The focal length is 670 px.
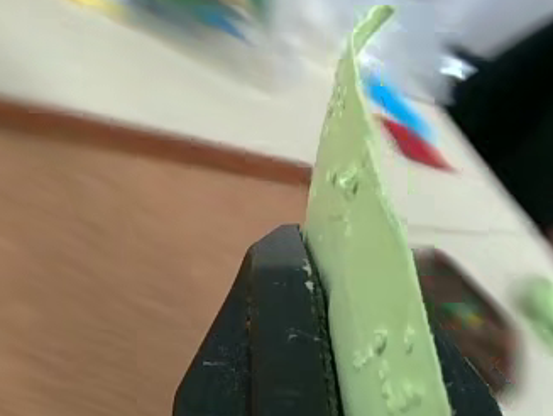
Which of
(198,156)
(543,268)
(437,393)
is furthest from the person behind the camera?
(543,268)

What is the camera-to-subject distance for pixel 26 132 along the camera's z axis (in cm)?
25.4

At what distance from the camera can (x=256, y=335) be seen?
6.8 centimetres

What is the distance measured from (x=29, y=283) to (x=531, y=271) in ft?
1.61

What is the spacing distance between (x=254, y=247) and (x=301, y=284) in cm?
1.1

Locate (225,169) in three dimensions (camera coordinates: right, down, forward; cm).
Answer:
(-2.6, -1.9, 33.8)

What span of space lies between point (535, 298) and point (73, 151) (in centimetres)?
41.1

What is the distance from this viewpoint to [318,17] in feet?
1.68

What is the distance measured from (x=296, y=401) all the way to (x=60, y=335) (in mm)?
161

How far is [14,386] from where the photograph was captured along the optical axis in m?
0.18

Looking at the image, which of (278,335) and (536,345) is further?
(536,345)

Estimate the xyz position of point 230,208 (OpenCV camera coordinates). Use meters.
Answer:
(-0.022, 0.000, 0.317)

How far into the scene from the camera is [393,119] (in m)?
0.60

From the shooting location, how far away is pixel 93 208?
9.94 inches

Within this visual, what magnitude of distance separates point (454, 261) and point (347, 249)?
17.13 inches

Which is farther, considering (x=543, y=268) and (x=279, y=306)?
(x=543, y=268)

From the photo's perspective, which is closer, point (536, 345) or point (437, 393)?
point (437, 393)

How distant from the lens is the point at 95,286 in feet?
0.74

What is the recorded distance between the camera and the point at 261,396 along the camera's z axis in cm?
6.2

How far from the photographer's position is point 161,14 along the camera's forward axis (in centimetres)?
39.3

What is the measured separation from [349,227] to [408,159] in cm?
50.0

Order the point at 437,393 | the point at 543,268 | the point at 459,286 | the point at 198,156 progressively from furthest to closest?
the point at 543,268
the point at 459,286
the point at 198,156
the point at 437,393

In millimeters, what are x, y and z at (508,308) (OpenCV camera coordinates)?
(171, 75, 501)
